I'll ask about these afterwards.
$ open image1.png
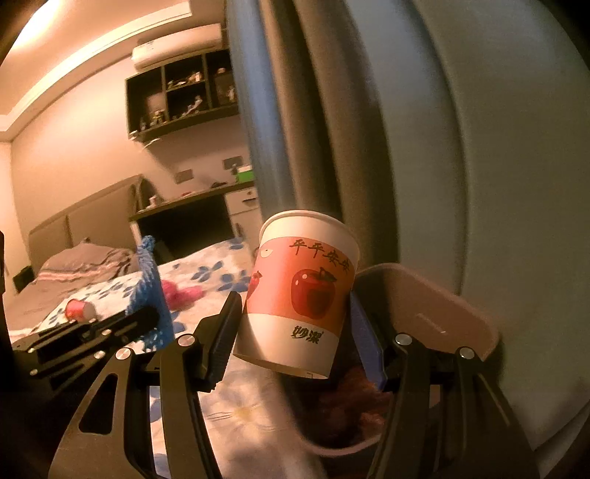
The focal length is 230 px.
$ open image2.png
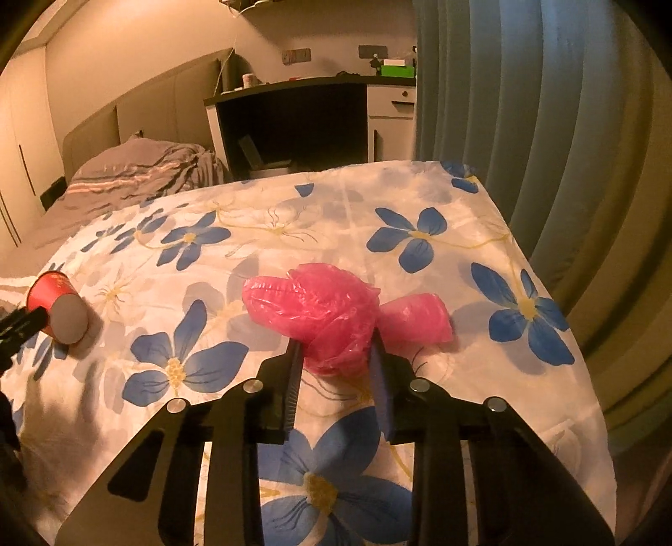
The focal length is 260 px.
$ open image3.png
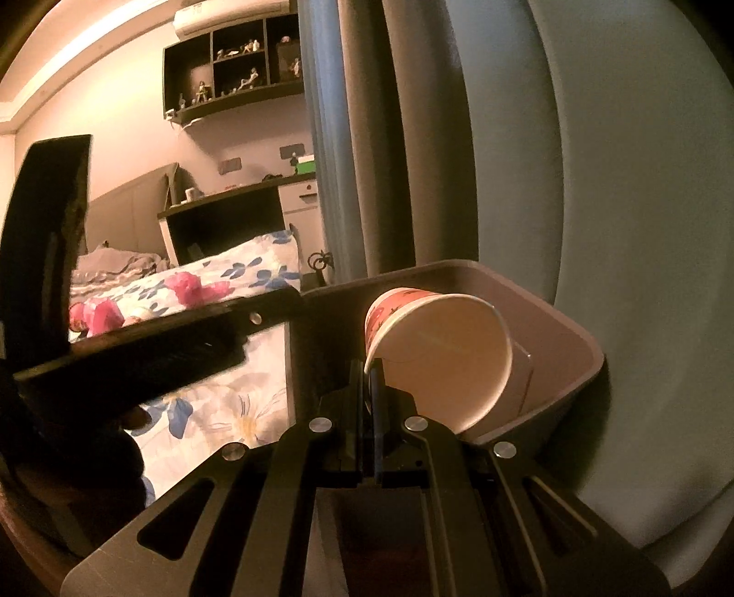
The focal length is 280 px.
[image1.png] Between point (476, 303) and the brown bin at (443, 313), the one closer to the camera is point (476, 303).
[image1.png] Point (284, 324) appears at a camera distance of 9 centimeters.
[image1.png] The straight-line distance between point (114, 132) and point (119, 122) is 10 centimeters.
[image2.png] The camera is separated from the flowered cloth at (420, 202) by 28 centimeters.
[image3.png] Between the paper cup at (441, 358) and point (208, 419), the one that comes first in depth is the paper cup at (441, 358).
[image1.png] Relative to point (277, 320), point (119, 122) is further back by 135 centimeters.
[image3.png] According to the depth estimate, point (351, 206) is 58 centimeters from the camera.
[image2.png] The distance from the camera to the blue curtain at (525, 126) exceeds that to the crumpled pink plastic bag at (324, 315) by 20 centimeters.
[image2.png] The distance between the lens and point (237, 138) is 115 centimeters.
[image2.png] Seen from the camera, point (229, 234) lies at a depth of 26 centimeters.
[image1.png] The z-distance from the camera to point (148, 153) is 165 centimeters.
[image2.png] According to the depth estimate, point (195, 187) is 97 centimeters from the camera.
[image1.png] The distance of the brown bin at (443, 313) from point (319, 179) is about 28 centimeters.
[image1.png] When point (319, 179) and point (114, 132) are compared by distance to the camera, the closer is point (319, 179).
